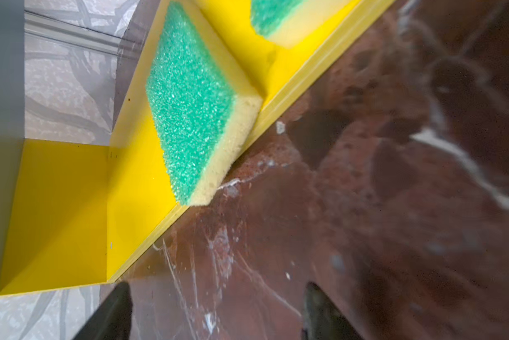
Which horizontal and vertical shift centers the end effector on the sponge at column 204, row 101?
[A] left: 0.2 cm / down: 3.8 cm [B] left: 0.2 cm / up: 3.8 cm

B

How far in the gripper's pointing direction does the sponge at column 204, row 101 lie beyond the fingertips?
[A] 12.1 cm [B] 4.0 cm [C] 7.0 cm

C

